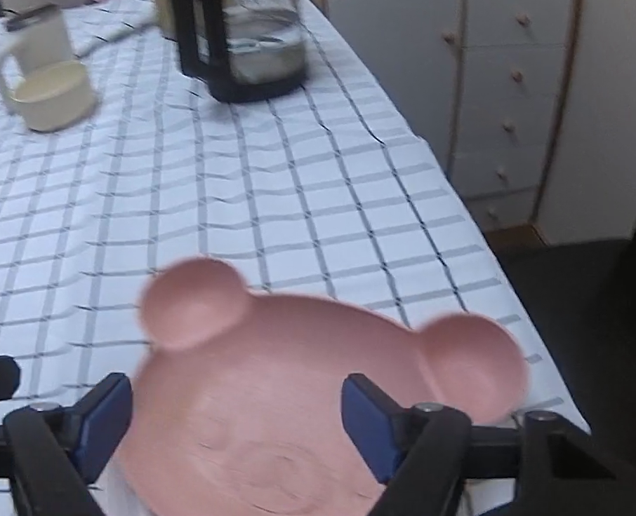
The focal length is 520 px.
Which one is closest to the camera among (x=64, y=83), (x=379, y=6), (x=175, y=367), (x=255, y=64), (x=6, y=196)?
(x=175, y=367)

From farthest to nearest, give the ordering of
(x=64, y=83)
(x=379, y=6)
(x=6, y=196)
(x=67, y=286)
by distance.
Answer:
1. (x=379, y=6)
2. (x=64, y=83)
3. (x=6, y=196)
4. (x=67, y=286)

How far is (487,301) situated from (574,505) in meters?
0.33

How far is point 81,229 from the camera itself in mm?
452

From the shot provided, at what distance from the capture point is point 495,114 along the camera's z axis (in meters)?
1.11

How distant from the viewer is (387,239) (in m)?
0.43

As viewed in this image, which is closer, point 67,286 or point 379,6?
point 67,286

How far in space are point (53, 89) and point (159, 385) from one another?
535mm

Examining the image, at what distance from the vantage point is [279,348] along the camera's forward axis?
310mm

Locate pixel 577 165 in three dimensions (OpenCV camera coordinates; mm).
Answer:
(635, -220, 1143)

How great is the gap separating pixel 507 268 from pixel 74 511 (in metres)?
0.82

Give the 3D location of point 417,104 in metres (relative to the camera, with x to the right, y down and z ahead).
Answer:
(0.216, -0.322, 1.062)

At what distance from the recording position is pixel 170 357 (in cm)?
29.8

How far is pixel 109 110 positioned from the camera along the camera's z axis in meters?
0.62

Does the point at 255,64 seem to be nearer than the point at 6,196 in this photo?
No

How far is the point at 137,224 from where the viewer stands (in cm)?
45.2

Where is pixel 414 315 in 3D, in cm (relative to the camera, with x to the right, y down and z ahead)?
(7.0, 4.1, 37.1)

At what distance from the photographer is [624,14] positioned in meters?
0.83

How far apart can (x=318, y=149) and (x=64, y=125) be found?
1.095ft

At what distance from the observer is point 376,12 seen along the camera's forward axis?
89.8cm

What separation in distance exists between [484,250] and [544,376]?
4.85 inches

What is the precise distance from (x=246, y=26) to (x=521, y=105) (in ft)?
2.62

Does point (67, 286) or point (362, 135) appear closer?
point (67, 286)
